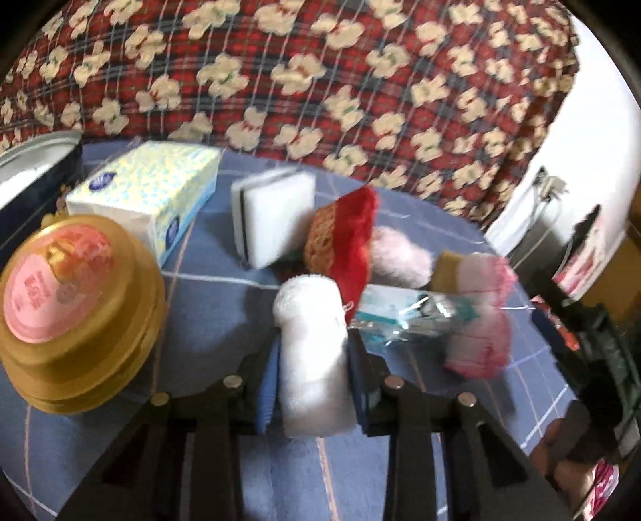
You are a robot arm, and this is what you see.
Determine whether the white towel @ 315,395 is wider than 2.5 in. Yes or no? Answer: no
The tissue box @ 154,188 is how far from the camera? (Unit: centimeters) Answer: That's 13.3 cm.
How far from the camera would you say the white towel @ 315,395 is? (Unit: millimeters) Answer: Around 91 mm.
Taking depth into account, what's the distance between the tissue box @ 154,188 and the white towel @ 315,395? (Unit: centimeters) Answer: It comes to 15.7 cm.
